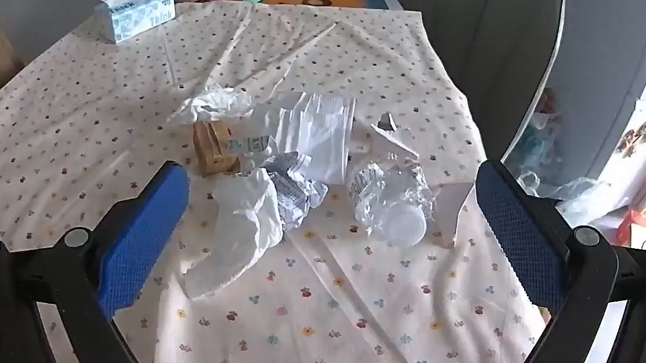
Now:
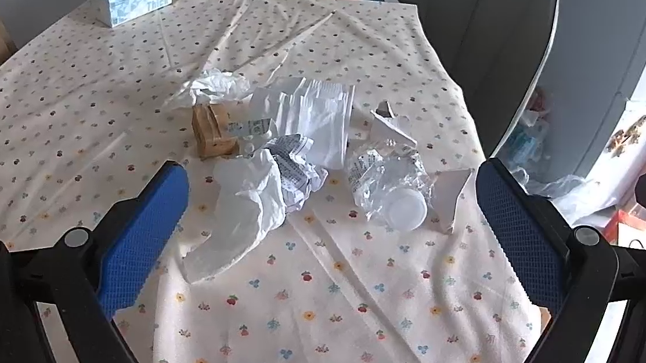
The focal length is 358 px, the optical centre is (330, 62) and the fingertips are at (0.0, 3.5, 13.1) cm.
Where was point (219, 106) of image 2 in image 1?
[219, 123]
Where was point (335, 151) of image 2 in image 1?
[335, 165]
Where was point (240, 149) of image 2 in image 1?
[241, 165]
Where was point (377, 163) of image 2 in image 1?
[378, 177]
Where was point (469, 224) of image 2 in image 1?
[472, 236]
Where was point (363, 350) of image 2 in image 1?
out of view
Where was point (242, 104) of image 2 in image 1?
[244, 119]
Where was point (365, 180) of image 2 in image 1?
[366, 195]
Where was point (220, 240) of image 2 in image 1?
[219, 257]
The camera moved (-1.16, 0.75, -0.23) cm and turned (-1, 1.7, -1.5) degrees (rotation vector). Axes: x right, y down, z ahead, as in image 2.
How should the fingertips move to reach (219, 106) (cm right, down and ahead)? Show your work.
Match in image 1: (219, 123)
Lens distortion: small
Without the rotation = (219, 123) rotated by (1, -1.7, 1.5) degrees = (206, 114)
Parallax in x = 206 - 219 = -13 px
Pixels from centre = 206 - 330 = -124 px
Depth = (focal length · move right - pixels from centre · move ahead) / parallax = (358 · (-1.16) - (-124) · (-0.23)) / (-13) = (-415.28 - 28.52) / (-13) = -443.8 / (-13) = 34.1 cm
Right of the camera ≈ -11.0 cm
Down from the camera ≈ 4.3 cm
From the fingertips = (right, down, depth) - fingertips = (-11.0, 4.3, 34.1) - (0.0, 3.5, 13.1) = (-11.0, 0.8, 21.0) cm
Between the fingers? no
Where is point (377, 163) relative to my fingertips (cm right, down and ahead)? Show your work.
Match in image 1: (378, 177)
Lens distortion: small
Without the rotation = (378, 177) rotated by (1, -1.7, 1.5) degrees = (364, 171)
Parallax in x = 364 - 377 = -13 px
Pixels from centre = 364 - 330 = 34 px
Depth = (focal length · move right - pixels from centre · move ahead) / parallax = (358 · (-1.16) - 34 · (-0.23)) / (-13) = (-415.28 - (-7.82)) / (-13) = -407.46 / (-13) = 31.3 cm
Right of the camera ≈ 4.3 cm
Down from the camera ≈ 9.1 cm
From the fingertips = (right, down, depth) - fingertips = (4.3, 9.1, 31.3) - (0.0, 3.5, 13.1) = (4.3, 5.6, 18.2) cm
Between the fingers? no
